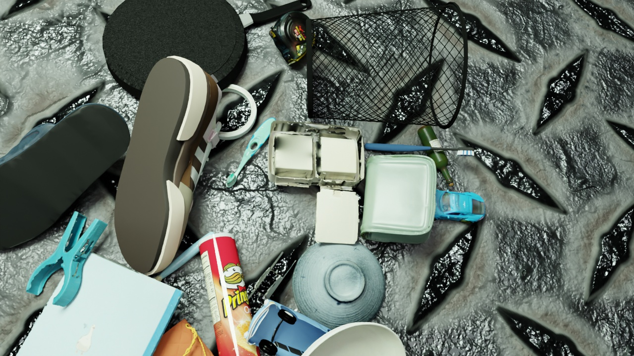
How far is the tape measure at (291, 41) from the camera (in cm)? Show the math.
Opposite edges: (290, 11), (290, 65)
Physical span across the view ≈ 8.8 cm
Apparent span = 65 - 11 = 54 px
Focal length ≈ 450 px
Depth = focal length × physical span / apparent span = 450 × 8.8 / 54 = 73.3 cm
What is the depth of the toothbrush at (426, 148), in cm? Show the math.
Opposite edges: (364, 147), (474, 152)
Physical span across the view ≈ 17.2 cm
Apparent span = √((474 - 364)² + (152 - 147)²) = 110 px
Depth = focal length × physical span / apparent span = 450 × 17.2 / 110 = 70.4 cm
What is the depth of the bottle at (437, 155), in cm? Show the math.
Opposite edges: (423, 126), (451, 186)
Physical span across the view ≈ 10.7 cm
Apparent span = √((451 - 423)² + (186 - 126)²) = 66 px
Depth = focal length × physical span / apparent span = 450 × 10.7 / 66 = 73.0 cm
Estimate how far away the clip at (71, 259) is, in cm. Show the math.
Opposite edges: (95, 219), (55, 305)
Physical span across the view ≈ 12.6 cm
Apparent span = √((95 - 55)² + (305 - 219)²) = 95 px
Depth = focal length × physical span / apparent span = 450 × 12.6 / 95 = 59.7 cm
